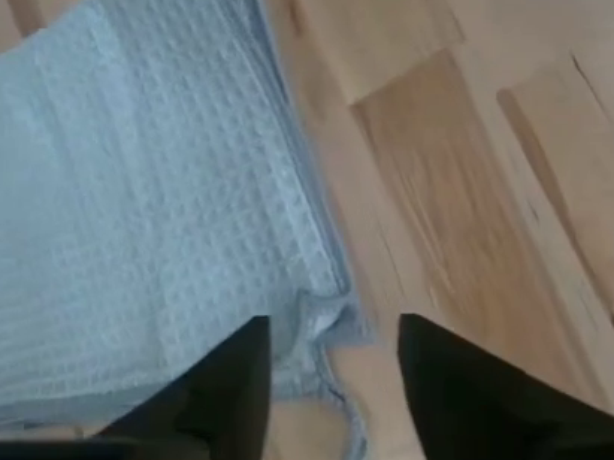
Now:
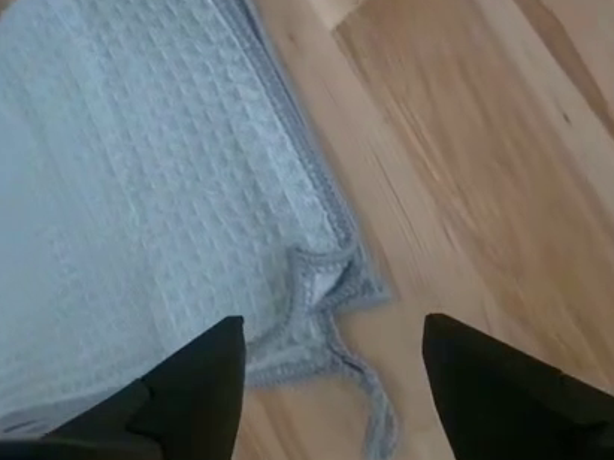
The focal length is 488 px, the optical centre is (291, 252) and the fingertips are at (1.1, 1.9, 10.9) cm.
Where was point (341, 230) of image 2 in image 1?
[341, 279]
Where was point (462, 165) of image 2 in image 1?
[450, 240]
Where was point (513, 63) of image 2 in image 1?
[499, 164]
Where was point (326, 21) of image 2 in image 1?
[347, 97]
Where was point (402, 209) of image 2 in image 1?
[396, 269]
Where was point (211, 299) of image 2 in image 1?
[216, 323]
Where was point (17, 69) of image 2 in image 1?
[45, 83]
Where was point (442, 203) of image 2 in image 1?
[429, 268]
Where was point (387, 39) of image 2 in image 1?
[398, 123]
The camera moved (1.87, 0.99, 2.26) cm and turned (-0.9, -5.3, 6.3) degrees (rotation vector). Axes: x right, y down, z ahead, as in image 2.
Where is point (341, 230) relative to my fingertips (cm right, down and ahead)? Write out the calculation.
Same point in image 1: (341, 279)
Lens distortion: small
With the camera's turn undone = (341, 279) rotated by (0.9, 5.3, -6.3) degrees = (389, 263)
Parallax in x = 389 - 341 = 48 px
Pixels from centre = 389 - 291 = 98 px
Depth = (focal length * move right - pixels from centre * move ahead) / parallax = (488 * 1.87 - 98 * 2.26) / 48 = (912.56 - 221.48) / 48 = 691.08 / 48 = 14.4 cm
Right of the camera = (x - centre x) * depth / focal length = (341 - 291) * 14.4 / 488 = 1.5 cm
Down from the camera = (y - centre y) * depth / focal length = (230 - 252) * 14.4 / 488 = -0.6 cm
From the fingertips = (right, down, depth) - fingertips = (1.5, -0.6, 14.4) - (1.1, 1.9, 10.9) = (0.4, -2.5, 3.5) cm
If I closed now, would that point be between the fingertips? no
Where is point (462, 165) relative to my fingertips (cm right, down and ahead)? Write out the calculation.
Same point in image 1: (450, 240)
Lens distortion: small
With the camera's turn undone = (450, 240) rotated by (0.9, 5.3, -6.3) degrees = (499, 211)
Parallax in y = 211 - 165 = 46 px
Pixels from centre = 211 - 252 = -41 px
Depth = (focal length * move down - pixels from centre * move ahead) / parallax = (488 * 0.99 - (-41) * 2.26) / 46 = (483.12 - (-92.66)) / 46 = 575.78 / 46 = 12.5 cm
Right of the camera = (x - centre x) * depth / focal length = (462 - 291) * 12.5 / 488 = 4.4 cm
Down from the camera = (y - centre y) * depth / focal length = (165 - 252) * 12.5 / 488 = -2.2 cm
From the fingertips = (right, down, depth) - fingertips = (4.4, -2.2, 12.5) - (1.1, 1.9, 10.9) = (3.3, -4.1, 1.6) cm
If I closed now, would that point be between the fingertips? no
